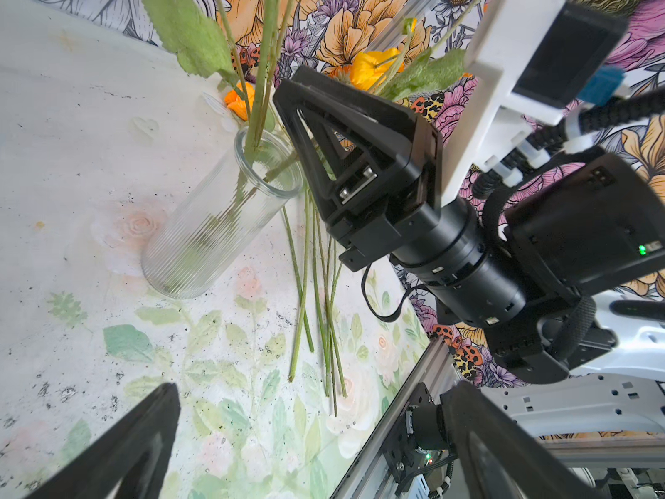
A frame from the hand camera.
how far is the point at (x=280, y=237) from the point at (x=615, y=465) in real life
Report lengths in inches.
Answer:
31.7 in
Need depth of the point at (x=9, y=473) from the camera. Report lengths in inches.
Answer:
7.5 in
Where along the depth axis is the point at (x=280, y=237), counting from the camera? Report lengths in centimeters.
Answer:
49.4 cm
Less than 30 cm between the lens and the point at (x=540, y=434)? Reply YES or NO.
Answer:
NO
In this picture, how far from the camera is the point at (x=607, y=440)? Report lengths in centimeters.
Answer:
63.3 cm
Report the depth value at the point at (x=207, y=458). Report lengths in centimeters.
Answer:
28.2 cm
